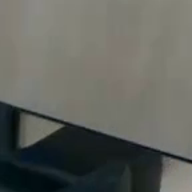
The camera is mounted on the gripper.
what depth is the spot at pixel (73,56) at Around 13.9 cm.
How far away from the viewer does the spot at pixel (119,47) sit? Around 13.2 cm.
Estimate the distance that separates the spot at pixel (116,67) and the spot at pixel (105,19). Roughly 1.5 cm in a straight line.
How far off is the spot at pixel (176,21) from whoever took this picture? 12.2 cm or so.
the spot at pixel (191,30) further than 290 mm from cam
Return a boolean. False
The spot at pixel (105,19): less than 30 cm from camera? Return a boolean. True
